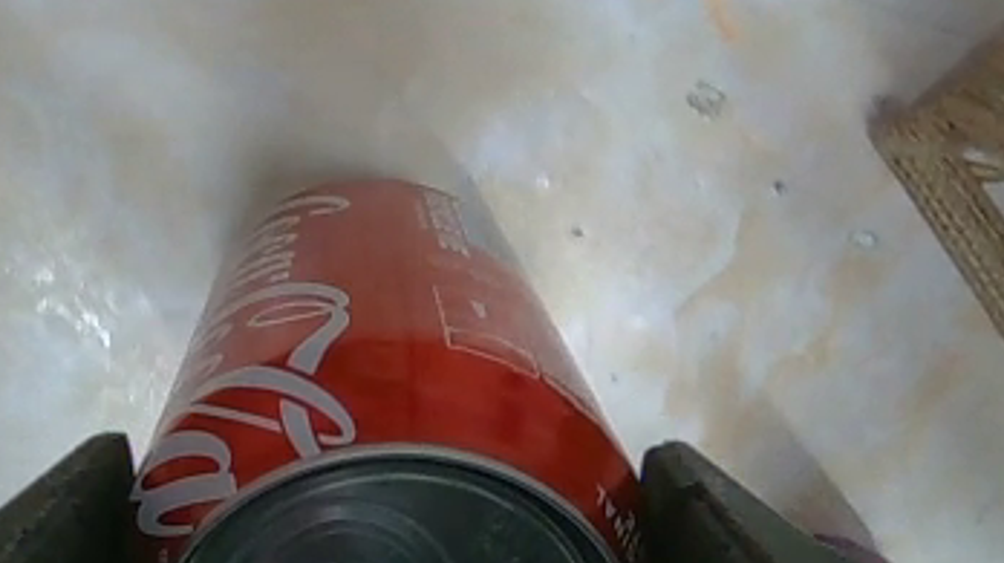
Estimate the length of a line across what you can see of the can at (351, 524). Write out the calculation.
Real size ≈ 5.4 cm
Endpoints: (134, 524), (636, 524)
Apparent size = 636 - 134 = 502 px
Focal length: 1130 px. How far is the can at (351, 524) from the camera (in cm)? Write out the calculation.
Depth = focal length * real size / apparent size = 1130 * 5.4 / 502 = 12.2 cm
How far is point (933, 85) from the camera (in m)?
0.222
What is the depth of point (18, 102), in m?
0.214
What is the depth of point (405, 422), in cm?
11.5
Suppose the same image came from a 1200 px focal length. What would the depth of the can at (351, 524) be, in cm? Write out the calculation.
Depth = focal length * real size / apparent size = 1200 * 5.4 / 502 = 12.9 cm
